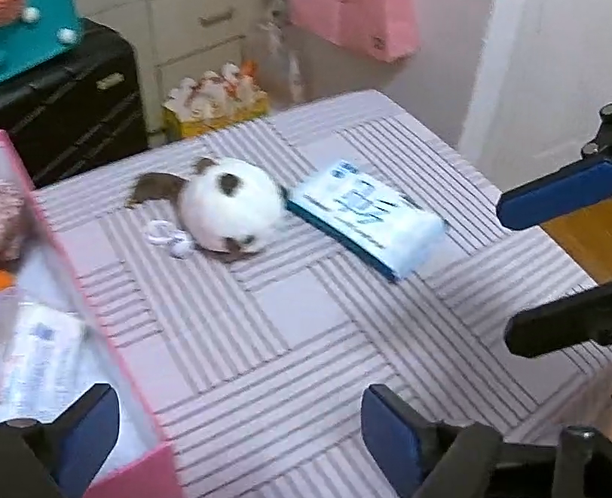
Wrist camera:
the point at (164,368) depth = 370 millimetres
Distance (the tissue pack at pixel (44,357), the striped bench at pixel (289,342)) = 168 millimetres
depth to the point at (136,76) = 996 millimetres
lens-to-point at (286,209) distance = 485 millimetres
more distant: the black suitcase at pixel (55,100) or the tissue pack at pixel (44,357) = The black suitcase
